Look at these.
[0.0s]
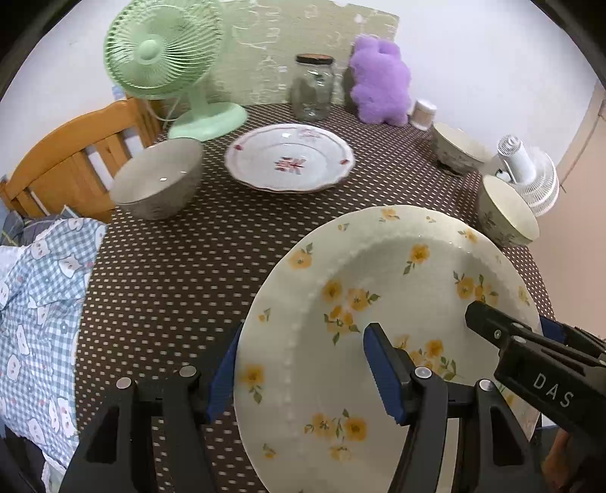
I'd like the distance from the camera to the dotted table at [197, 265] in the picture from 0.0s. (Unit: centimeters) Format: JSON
{"result_cm": 22.9}

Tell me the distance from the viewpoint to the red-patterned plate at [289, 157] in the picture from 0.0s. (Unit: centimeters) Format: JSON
{"result_cm": 31.8}

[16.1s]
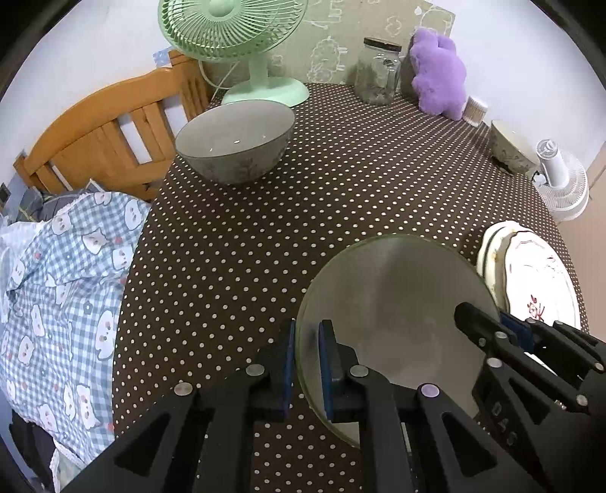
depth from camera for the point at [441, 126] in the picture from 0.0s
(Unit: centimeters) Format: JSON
{"result_cm": 33.1}

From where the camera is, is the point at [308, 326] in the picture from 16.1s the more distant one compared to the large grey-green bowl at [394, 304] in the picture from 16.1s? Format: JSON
{"result": false}

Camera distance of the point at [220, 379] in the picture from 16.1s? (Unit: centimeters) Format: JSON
{"result_cm": 15.6}

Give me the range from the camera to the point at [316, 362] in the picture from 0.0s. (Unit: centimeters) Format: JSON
{"result_cm": 10.8}

